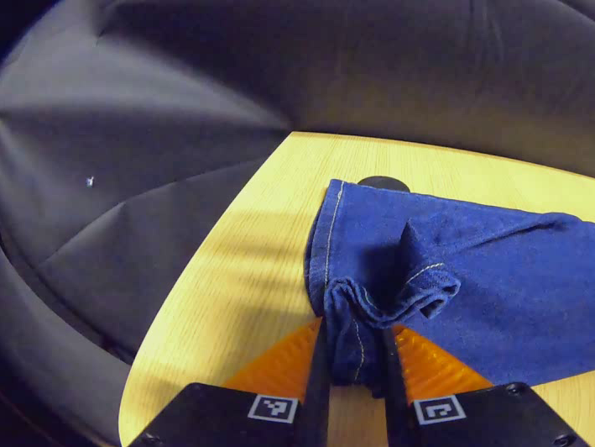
- 3D distance between the wooden table @ (227,284) and pixel (253,77): 0.261 meters.
- the wooden table @ (227,284) to the bunched cuffs @ (361,318) depth separation: 0.066 meters.
- depth at pixel (475,107): 0.234 meters.
- nearer the camera, pixel (253,77) or pixel (266,319): Pixel (266,319).
- camera depth of pixel (209,349): 0.164 meters.
